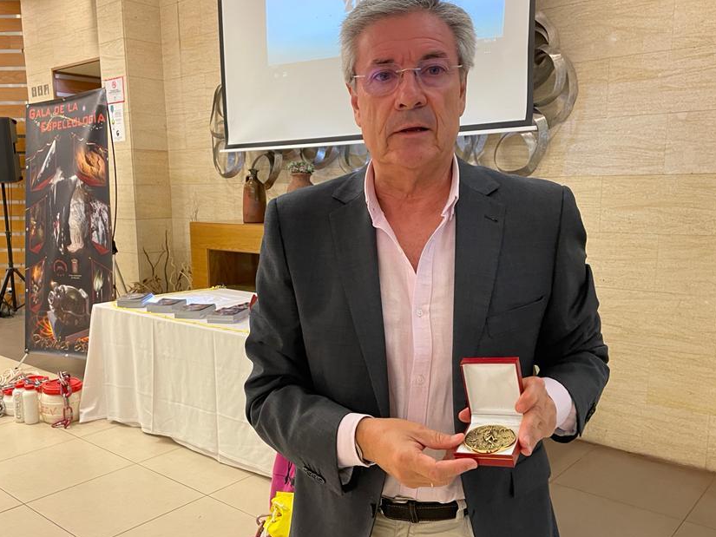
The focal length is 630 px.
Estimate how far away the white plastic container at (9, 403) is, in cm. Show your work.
Endpoints: (8, 387), (9, 416)
Physical size ≈ 19.4 cm
Apparent size = √((9 - 8)² + (416 - 387)²) = 29 px
Distance = focal length × physical size / apparent size = 630 × 19.4 / 29 = 421.4 cm
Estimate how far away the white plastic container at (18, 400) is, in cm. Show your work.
Endpoints: (18, 382), (18, 422)
Physical size ≈ 25.9 cm
Apparent size = 422 - 382 = 40 px
Distance = focal length × physical size / apparent size = 630 × 25.9 / 40 = 407.9 cm
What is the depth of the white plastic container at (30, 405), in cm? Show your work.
Endpoints: (30, 386), (31, 424)
Physical size ≈ 25.1 cm
Apparent size = √((31 - 30)² + (424 - 386)²) = 38 px
Distance = focal length × physical size / apparent size = 630 × 25.1 / 38 = 416.1 cm
